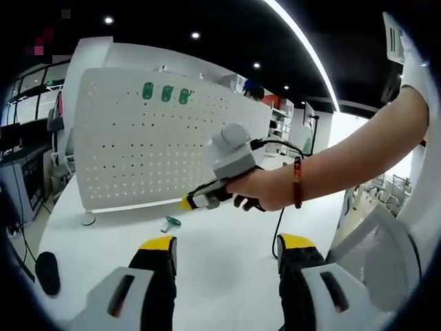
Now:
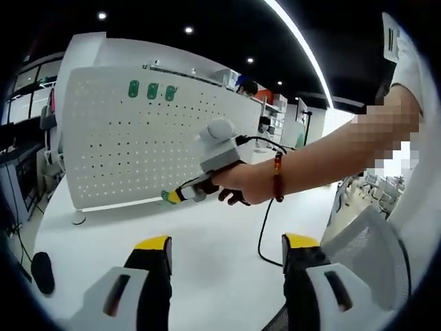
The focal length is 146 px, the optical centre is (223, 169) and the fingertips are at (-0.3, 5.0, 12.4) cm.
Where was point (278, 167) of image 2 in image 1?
[298, 174]
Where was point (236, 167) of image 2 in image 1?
[252, 174]
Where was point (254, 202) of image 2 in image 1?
[271, 209]
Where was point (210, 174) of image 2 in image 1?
[225, 182]
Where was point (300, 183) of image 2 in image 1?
[318, 190]
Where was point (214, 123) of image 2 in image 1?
[229, 127]
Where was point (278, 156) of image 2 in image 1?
[298, 162]
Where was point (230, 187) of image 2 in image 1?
[246, 194]
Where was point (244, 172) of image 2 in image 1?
[260, 179]
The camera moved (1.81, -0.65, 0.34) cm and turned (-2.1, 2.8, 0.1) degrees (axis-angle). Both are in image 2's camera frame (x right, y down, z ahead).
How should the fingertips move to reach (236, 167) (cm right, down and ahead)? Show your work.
In image 1: (252, 174)
Lens distortion: small
Corrected for the turn = (252, 174) rotated by (2.1, -2.8, -0.1) degrees = (245, 169)
Shift in x = 245 - 236 = 9 px, too small to triangulate
Depth ~ 22.3 cm
Right of the camera = (x - centre x) * depth / focal length = (236 - 223) * 22.3 / 146 = 2.0 cm
Down from the camera = (y - centre y) * depth / focal length = (167 - 169) * 22.3 / 146 = -0.3 cm
From the fingertips = (right, down, depth) - fingertips = (2.0, -0.3, 22.3) - (-0.3, 5.0, 12.4) = (2.3, -5.3, 9.9) cm
Between the fingers? no
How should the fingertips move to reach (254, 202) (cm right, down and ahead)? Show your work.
In image 1: (271, 209)
Lens distortion: too large to triangulate
Depth ~ 21.7 cm
Right of the camera ~ 4.7 cm
Down from the camera ~ 5.1 cm
From the fingertips = (right, down, depth) - fingertips = (4.7, 5.1, 21.7) - (-0.3, 5.0, 12.4) = (5.0, 0.1, 9.3) cm
Between the fingers? no
